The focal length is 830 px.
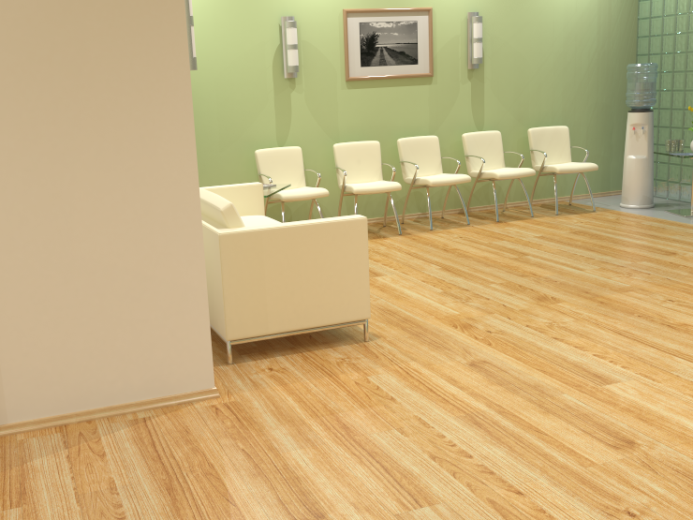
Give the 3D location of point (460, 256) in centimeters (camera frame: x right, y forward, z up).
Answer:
(96, 706, 3)

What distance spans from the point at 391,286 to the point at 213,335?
1582 mm

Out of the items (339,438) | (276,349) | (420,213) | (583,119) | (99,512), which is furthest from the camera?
(583,119)

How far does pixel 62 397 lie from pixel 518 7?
6.99 meters

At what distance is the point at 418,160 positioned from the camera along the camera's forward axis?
341 inches

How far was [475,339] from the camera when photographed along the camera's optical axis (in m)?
4.85

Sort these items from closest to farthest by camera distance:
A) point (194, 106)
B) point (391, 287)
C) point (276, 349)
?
point (276, 349) < point (391, 287) < point (194, 106)

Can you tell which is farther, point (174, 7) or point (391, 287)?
point (391, 287)

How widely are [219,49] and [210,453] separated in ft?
17.2

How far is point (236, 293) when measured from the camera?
14.7 feet

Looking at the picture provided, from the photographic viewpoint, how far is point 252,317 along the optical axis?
14.9ft

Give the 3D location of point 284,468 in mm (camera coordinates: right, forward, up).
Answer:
(-250, 3313, -837)

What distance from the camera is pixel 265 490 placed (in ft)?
10.3

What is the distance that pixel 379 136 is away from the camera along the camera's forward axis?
8.69 m

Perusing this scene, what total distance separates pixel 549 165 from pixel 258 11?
137 inches

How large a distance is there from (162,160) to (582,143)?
22.8 feet

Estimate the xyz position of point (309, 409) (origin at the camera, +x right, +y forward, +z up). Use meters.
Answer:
(-0.17, 3.90, -0.71)

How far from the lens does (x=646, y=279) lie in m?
6.06

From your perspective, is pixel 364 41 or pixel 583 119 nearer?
pixel 364 41

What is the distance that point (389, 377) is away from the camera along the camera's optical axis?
4.29 meters

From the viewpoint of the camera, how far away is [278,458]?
3406 millimetres

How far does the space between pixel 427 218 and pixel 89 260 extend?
5.62 metres
